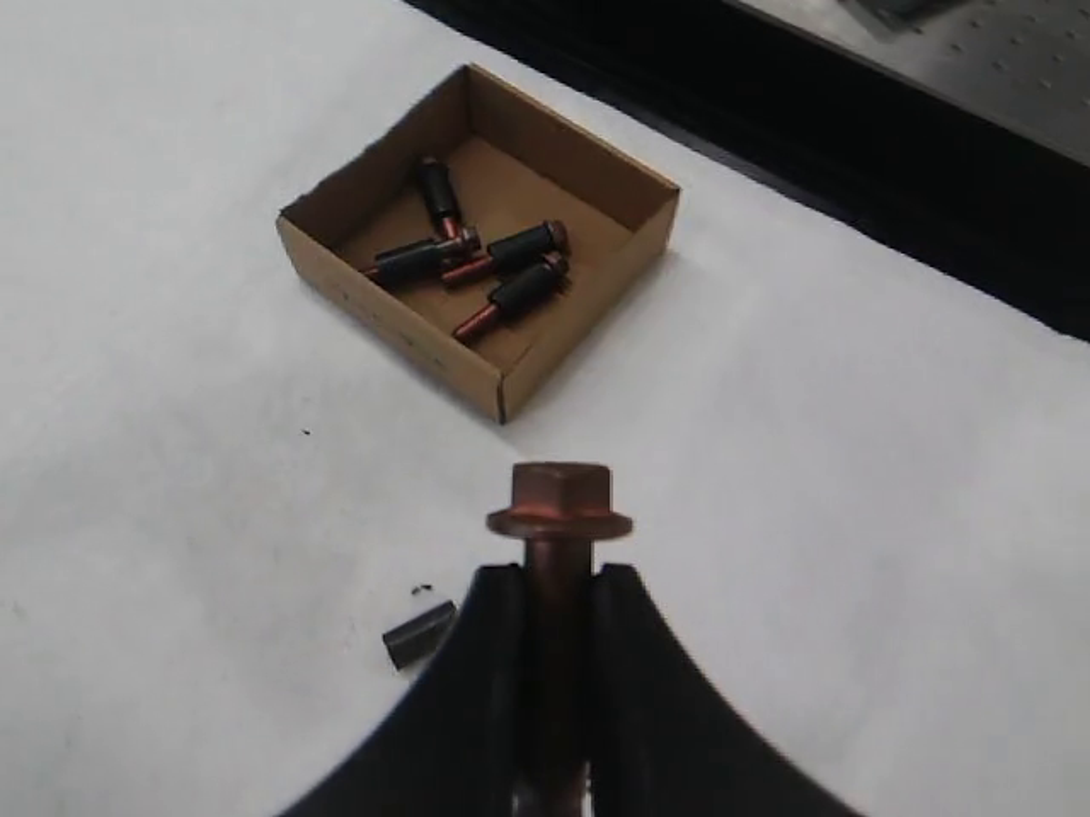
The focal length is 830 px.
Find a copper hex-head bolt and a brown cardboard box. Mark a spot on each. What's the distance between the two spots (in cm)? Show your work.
Copper hex-head bolt: at (561, 513), depth ≈ 10.8 cm
Brown cardboard box: at (389, 302), depth ≈ 40.2 cm
Difference in the image plane ≈ 9.6 cm
Depth difference = 40.2 - 10.8 = 29.4 cm
Straight-line distance = sqrt(difference in the image plane^2 + depth difference^2) = sqrt(9.6^2 + 29.4^2) = 30.9 cm
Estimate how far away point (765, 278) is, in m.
0.47
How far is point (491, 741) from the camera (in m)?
0.07
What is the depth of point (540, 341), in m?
0.40
